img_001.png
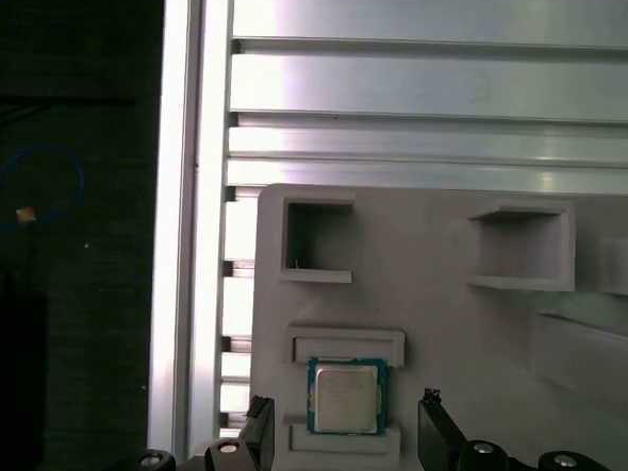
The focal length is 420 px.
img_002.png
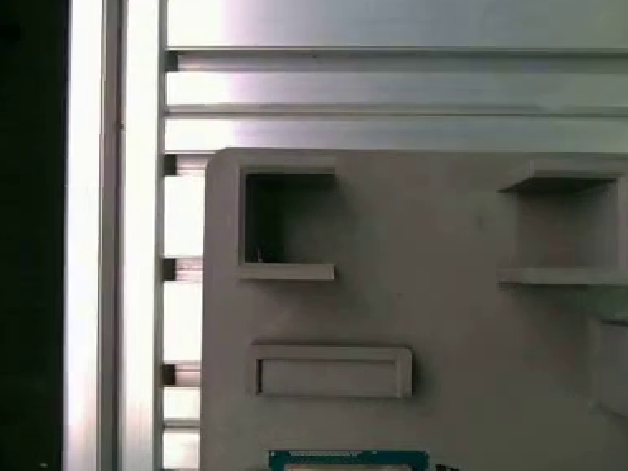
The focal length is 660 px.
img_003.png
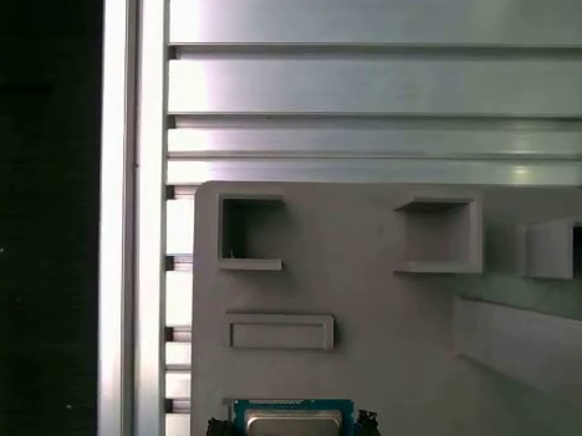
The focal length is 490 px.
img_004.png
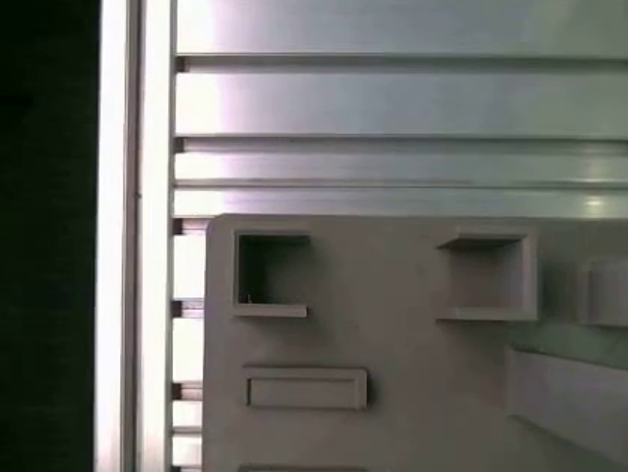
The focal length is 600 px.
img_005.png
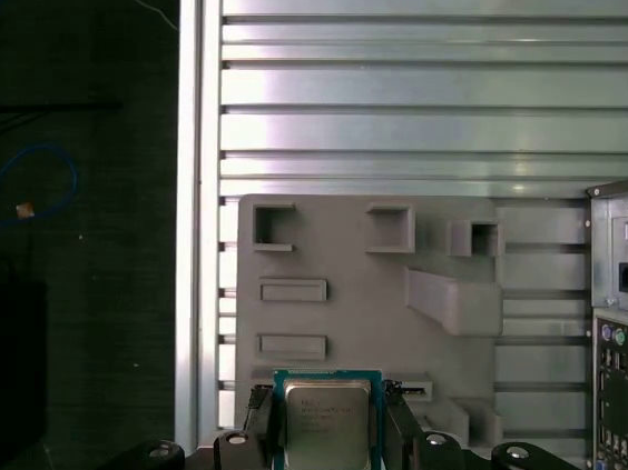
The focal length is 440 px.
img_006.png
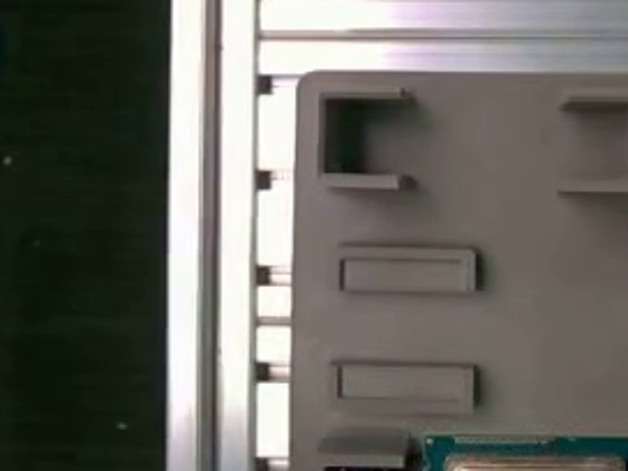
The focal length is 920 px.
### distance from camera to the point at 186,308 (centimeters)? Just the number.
40.0

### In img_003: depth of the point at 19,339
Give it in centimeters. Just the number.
106.6

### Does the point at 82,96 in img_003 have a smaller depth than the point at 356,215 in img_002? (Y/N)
N

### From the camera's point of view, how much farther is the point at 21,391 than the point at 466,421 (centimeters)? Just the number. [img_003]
79.0

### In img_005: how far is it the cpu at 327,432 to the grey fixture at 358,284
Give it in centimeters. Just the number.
23.1

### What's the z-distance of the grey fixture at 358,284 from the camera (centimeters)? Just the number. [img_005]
37.2

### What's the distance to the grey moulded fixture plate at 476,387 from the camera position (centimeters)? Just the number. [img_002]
23.8

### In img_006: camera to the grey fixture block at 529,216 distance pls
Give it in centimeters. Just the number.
36.3

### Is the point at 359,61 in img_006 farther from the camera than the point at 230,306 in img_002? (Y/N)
Y

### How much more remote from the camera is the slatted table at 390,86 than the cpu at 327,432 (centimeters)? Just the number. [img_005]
23.8

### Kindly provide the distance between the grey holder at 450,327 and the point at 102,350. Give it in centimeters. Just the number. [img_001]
106.9

